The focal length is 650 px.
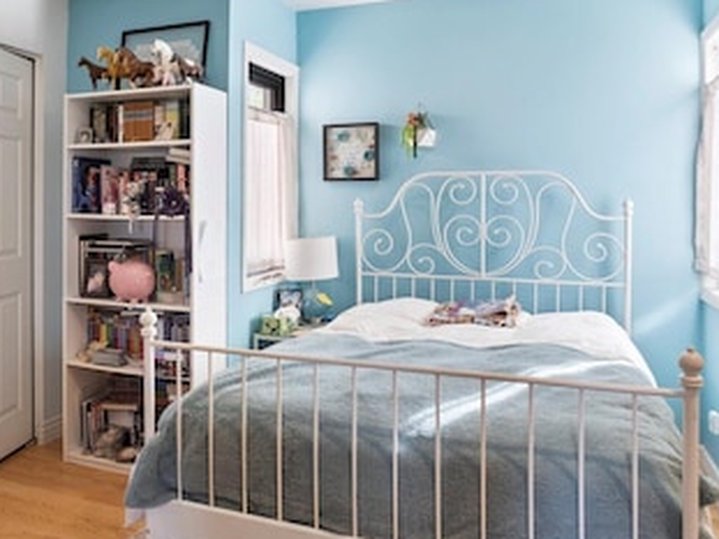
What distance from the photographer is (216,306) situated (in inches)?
127

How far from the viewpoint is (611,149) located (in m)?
3.58

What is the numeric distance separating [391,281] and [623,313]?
1.23 metres

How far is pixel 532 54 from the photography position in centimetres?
363

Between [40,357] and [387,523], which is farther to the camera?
[40,357]

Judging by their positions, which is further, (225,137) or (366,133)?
(366,133)

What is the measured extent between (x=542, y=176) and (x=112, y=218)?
2.32 m

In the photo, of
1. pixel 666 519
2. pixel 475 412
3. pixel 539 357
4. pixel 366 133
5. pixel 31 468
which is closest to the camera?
pixel 666 519

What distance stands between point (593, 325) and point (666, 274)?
0.65m

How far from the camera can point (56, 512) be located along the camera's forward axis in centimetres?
279

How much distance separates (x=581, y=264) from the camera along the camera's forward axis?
3.65m

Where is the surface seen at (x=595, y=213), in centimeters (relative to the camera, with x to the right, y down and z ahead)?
(122, -31, 360)

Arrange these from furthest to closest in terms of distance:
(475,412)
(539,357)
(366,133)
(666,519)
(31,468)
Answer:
(366,133), (31,468), (539,357), (475,412), (666,519)

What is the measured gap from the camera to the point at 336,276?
3.65 metres

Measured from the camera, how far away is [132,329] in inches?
127

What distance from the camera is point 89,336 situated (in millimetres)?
3379

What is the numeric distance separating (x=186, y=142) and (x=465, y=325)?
1588 mm

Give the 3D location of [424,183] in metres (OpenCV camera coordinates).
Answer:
(0.36, -0.52, 3.86)

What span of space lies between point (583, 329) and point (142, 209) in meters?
2.15

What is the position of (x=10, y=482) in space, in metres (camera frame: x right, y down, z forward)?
(-1.70, 1.02, 3.04)

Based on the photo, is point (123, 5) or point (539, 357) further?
point (123, 5)

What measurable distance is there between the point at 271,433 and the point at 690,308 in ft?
8.25

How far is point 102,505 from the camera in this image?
2881 millimetres
